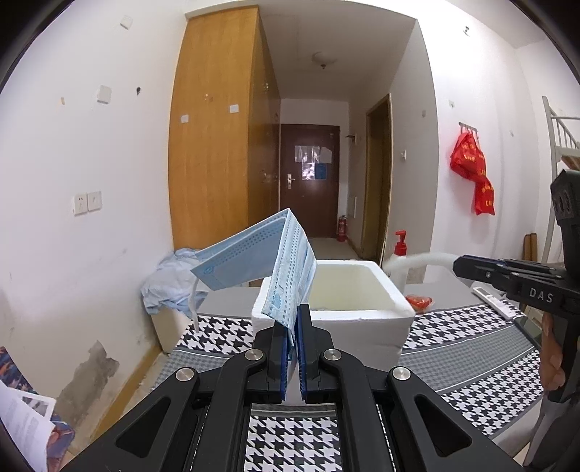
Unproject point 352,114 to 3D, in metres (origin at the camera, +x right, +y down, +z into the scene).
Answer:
(1.020, -2.313, 3.135)

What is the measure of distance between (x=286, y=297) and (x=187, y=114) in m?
1.63

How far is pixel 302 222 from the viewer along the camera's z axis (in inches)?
157.29

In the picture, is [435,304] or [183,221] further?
[183,221]

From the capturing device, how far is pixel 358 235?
10.353 ft

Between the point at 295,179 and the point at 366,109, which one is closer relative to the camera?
the point at 366,109

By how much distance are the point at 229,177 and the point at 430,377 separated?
142.8cm

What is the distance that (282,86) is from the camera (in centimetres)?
275.6

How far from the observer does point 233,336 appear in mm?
417

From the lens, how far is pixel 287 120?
135.40 inches

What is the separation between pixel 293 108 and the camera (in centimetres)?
336.7

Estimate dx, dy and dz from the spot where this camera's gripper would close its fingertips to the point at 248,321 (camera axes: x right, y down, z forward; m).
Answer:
(-0.093, 0.116, 0.335)

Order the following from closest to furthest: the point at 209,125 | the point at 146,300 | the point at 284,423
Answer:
the point at 284,423
the point at 146,300
the point at 209,125

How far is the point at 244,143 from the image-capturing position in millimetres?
1279

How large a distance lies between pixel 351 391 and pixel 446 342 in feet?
1.49

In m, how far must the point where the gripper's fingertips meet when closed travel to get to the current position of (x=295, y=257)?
0.03

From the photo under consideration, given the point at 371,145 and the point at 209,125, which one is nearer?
the point at 209,125

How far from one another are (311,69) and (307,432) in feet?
10.69

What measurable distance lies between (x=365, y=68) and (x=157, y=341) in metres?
3.45

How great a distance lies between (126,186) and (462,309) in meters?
1.51

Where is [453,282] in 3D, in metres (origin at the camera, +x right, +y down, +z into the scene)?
(0.563, 0.103, 0.623)

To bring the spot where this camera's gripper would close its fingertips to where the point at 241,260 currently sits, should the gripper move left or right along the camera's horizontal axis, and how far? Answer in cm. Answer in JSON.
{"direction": "left", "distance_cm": 3.7}

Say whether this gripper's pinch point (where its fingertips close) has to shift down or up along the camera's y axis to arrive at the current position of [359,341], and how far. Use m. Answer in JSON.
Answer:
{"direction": "down", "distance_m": 0.061}

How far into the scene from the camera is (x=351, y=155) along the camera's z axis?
11.115 ft

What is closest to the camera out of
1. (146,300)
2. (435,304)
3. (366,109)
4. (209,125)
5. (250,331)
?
(250,331)

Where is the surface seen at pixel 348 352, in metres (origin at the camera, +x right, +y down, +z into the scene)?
(0.063, 0.109, 0.223)

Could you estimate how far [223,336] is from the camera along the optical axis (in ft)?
1.36
